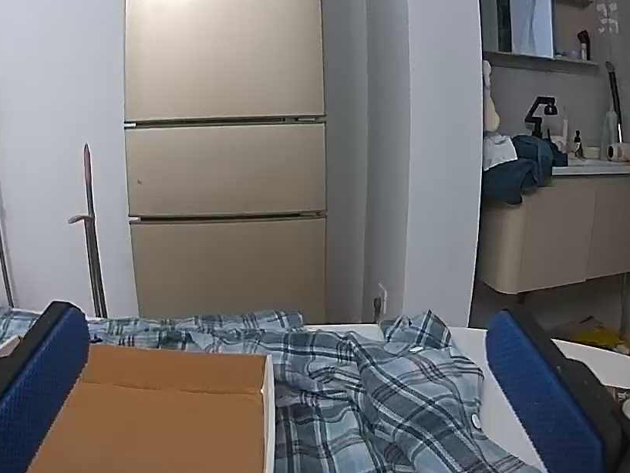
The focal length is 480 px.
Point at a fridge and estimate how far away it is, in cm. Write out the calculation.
Pixel: (227, 199)
Endpoints: (125, 83), (322, 81)
Span in the image = sqrt((322 - 125)^2 + (83 - 81)^2) = 197 px
Physical span ≈ 51.6 cm
Depth = focal length * physical span / span in the image = 480 * 51.6 / 197 = 125.7 cm
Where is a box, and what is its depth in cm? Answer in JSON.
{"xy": [150, 432], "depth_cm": 31.6}
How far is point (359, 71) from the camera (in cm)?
176.1
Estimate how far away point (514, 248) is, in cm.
138.6
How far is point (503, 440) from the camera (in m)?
0.29
